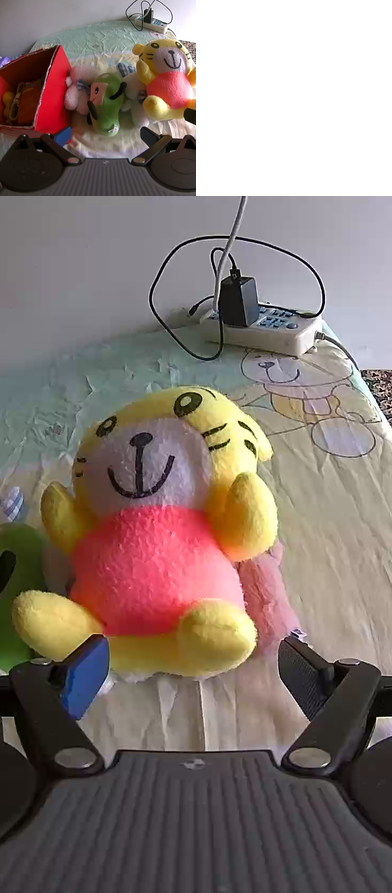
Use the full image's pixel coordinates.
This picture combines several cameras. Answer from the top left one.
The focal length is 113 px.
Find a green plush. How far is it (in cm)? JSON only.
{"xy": [107, 102], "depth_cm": 19.9}
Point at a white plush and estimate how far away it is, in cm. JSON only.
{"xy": [135, 105], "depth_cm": 22.1}
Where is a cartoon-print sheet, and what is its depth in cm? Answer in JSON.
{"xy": [97, 40], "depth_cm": 40.6}
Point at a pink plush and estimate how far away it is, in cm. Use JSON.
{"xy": [74, 96], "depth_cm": 22.6}
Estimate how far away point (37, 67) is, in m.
0.25
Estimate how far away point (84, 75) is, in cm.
23.7
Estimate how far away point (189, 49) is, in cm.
52.0
